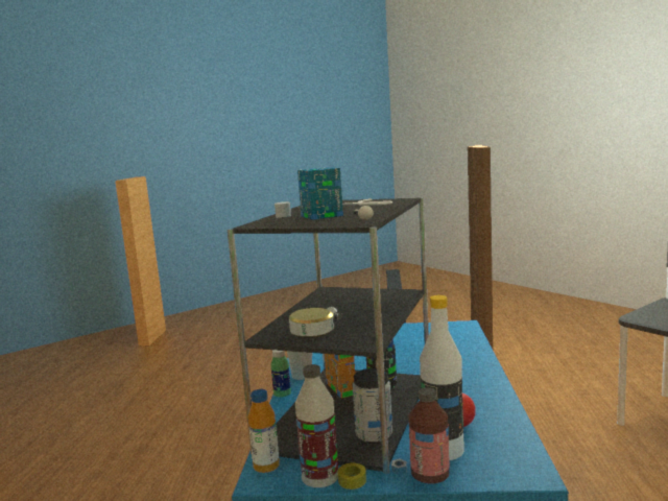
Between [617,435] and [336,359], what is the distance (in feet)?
5.177

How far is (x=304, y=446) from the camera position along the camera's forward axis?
38.47 inches

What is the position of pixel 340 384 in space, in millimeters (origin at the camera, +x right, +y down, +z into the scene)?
(15, 306, 1288)

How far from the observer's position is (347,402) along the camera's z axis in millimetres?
1273

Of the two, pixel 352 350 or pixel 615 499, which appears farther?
pixel 615 499

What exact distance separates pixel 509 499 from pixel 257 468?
1.467 ft

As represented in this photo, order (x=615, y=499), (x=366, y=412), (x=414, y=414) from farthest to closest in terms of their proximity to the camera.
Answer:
(x=615, y=499) → (x=366, y=412) → (x=414, y=414)

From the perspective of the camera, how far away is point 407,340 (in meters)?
1.649

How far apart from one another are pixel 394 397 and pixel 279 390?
273 millimetres

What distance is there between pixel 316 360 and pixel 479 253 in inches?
47.30

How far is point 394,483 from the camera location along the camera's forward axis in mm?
980

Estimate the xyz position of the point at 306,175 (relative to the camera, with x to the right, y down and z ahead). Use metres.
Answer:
(-0.052, -0.140, 1.060)

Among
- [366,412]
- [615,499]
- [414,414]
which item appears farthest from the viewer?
[615,499]

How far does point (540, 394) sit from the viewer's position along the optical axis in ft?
8.731

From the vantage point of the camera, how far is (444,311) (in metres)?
1.008

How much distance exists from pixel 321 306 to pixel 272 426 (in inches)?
12.36

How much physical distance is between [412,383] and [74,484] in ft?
5.171

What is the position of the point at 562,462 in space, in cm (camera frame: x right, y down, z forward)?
(85.4, 79.5, 211.2)

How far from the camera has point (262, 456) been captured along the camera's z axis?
3.390 feet

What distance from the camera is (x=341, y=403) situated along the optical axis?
49.99 inches

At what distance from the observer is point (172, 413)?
2.717 m

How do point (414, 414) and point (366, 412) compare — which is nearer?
point (414, 414)
